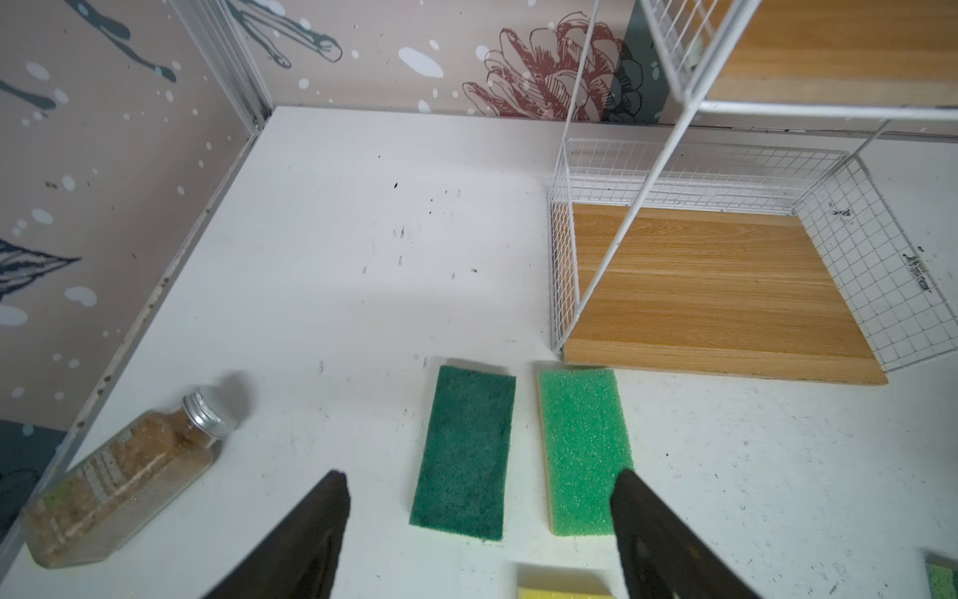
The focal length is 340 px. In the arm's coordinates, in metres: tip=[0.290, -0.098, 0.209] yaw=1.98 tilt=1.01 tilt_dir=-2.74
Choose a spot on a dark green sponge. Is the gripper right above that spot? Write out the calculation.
Dark green sponge: pixel (467, 450)
Going straight down, the gripper lands at: (468, 501)
Gap right in the image ≈ -0.002 m
Gap up in the image ≈ 0.033 m
Image right, in the arm's axes = (cos(yaw), sin(yaw)) = (cos(1.98), sin(1.98)) = (-0.398, 0.917)
Image up, in the arm's axes = (-sin(yaw), cos(yaw)) = (-0.917, -0.398)
Move = gap right × image right + gap up × image up = -0.002 × (-0.398, 0.917) + 0.033 × (-0.917, -0.398) = (-0.029, -0.015) m
New position = tip + move = (0.290, -0.098) + (-0.029, -0.015) = (0.261, -0.113) m
Distance to move = √((-0.029)² + (-0.015)²) = 0.033 m
Lined up (within 0.02 m)? 0.033 ≥ 0.02, so no
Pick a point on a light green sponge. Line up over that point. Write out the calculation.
Light green sponge: pixel (583, 446)
Going straight down, the gripper lands at: (468, 501)
Gap right in the image ≈ 0.092 m
Gap up in the image ≈ 0.035 m
Image right, in the arm's axes = (cos(yaw), sin(yaw)) = (cos(1.98), sin(1.98)) = (-0.398, 0.917)
Image up, in the arm's axes = (-sin(yaw), cos(yaw)) = (-0.917, -0.398)
Move = gap right × image right + gap up × image up = 0.092 × (-0.398, 0.917) + 0.035 × (-0.917, -0.398) = (-0.069, 0.070) m
New position = tip + move = (0.290, -0.098) + (-0.069, 0.070) = (0.221, -0.028) m
Distance to move = √((-0.069)² + 0.070²) = 0.098 m
Lined up before the move (within 0.02 m)? 0.098 ≥ 0.02, so no
